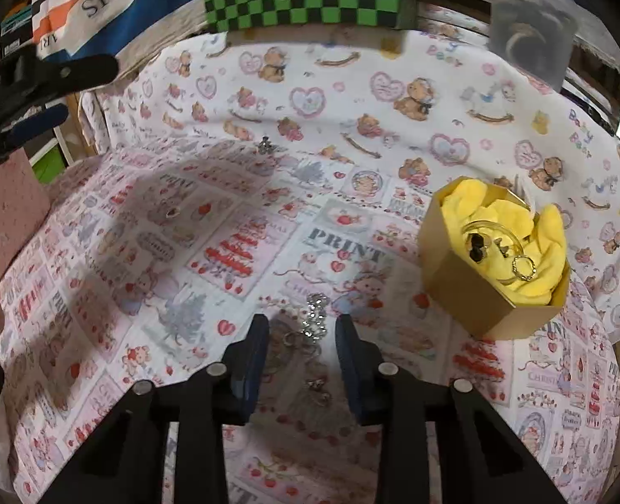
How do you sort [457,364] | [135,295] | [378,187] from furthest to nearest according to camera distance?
[378,187] → [135,295] → [457,364]

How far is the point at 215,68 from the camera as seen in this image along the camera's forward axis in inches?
8.28

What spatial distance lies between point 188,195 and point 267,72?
0.458ft

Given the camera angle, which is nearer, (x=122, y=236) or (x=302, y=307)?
(x=302, y=307)

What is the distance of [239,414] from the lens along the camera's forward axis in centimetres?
6.1

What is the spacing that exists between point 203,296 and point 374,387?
115mm

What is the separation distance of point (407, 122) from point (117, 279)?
0.849 feet

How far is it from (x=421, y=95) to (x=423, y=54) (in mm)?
35

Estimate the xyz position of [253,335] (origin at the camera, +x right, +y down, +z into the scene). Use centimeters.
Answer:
(-2.2, 3.3, 9.5)

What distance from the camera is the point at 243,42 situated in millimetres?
178

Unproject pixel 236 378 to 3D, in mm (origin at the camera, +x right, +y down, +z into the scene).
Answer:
(-23, 39, 70)

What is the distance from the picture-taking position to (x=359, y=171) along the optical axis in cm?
23.1

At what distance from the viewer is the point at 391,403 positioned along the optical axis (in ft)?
0.199

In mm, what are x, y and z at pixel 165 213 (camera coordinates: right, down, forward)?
(-124, -33, 191)

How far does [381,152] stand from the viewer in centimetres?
21.7

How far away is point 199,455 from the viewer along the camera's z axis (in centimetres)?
4.0

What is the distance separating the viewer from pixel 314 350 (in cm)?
12.6

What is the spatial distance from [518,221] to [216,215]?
248 mm

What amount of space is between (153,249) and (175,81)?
241mm

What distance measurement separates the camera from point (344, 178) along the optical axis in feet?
0.738

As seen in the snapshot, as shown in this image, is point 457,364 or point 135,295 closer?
point 457,364

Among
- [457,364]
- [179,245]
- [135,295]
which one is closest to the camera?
[457,364]
